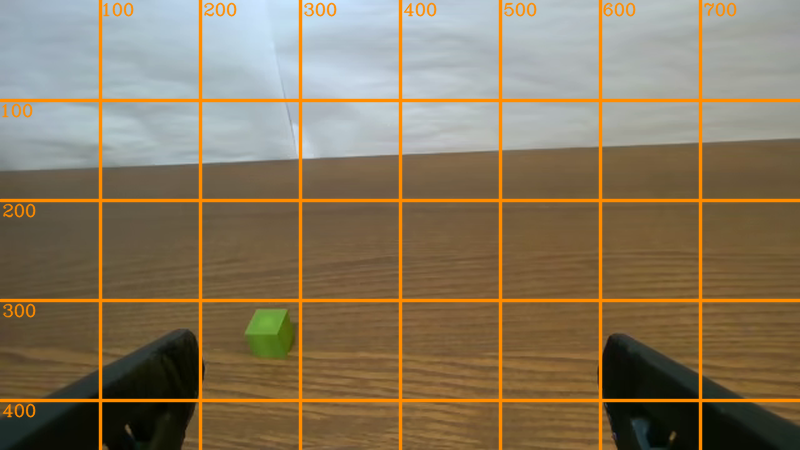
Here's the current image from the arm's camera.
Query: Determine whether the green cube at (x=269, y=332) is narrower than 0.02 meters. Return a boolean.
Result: false
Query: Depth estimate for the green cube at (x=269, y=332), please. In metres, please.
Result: 0.308 meters
